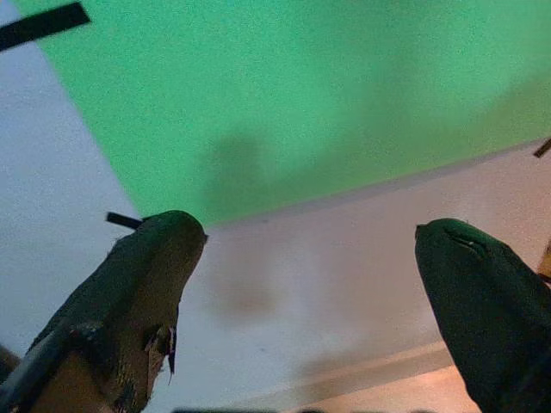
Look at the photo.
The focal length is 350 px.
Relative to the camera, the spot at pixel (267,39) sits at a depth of 0.319 meters.
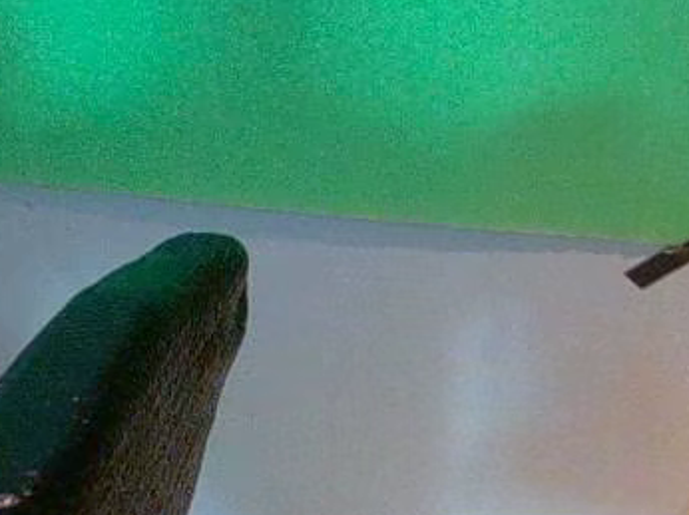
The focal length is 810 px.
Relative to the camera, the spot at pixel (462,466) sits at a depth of 0.564 meters.
